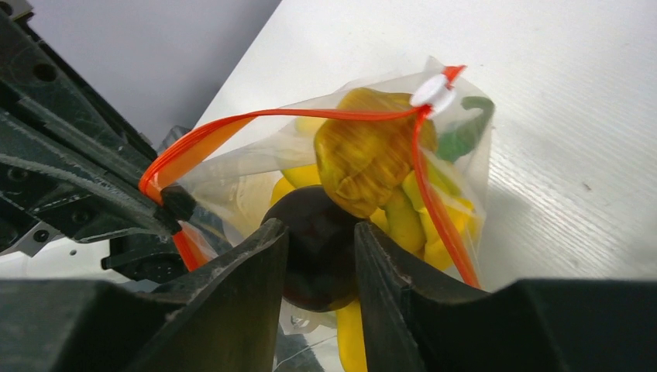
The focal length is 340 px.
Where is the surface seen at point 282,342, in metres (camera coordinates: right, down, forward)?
(-0.051, 0.186, 0.392)

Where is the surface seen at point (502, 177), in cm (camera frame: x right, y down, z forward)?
(16.0, -0.7, 30.2)

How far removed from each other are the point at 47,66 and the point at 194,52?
475 millimetres

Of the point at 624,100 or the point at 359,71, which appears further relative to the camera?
the point at 359,71

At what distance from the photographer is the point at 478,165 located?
0.31m

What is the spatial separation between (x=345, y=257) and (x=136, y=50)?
539 millimetres

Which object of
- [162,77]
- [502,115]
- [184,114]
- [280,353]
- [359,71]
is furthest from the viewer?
[184,114]

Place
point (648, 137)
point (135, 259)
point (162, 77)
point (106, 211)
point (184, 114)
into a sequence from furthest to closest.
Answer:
1. point (184, 114)
2. point (162, 77)
3. point (135, 259)
4. point (648, 137)
5. point (106, 211)

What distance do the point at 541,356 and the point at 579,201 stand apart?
0.30 meters

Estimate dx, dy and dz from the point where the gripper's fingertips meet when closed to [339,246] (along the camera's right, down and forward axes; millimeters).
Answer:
(8, 7, -12)

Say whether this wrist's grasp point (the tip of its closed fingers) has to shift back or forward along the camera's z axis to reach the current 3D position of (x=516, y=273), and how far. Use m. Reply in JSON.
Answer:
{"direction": "forward", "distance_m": 0.129}

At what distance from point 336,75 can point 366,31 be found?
2.64 inches

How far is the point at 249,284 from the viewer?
83 millimetres

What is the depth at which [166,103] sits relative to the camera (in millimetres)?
591

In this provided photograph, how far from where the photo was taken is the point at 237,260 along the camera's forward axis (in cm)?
9.2

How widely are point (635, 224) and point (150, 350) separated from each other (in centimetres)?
32.1

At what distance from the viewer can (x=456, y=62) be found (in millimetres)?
351

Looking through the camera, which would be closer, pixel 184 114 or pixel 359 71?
pixel 359 71

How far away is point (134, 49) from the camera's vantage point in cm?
51.3

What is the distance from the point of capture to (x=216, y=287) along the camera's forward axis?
0.07 meters

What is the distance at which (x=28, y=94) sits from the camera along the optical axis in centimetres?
12.9

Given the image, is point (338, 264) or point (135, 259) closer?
point (338, 264)

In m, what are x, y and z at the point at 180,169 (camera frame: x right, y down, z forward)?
(-0.055, -0.006, 0.126)

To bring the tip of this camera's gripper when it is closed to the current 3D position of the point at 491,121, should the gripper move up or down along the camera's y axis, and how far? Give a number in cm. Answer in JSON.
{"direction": "up", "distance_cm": 7.7}

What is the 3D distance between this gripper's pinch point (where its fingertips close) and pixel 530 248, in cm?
21.8

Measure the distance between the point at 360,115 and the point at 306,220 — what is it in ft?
0.16

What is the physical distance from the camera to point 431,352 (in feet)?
0.18
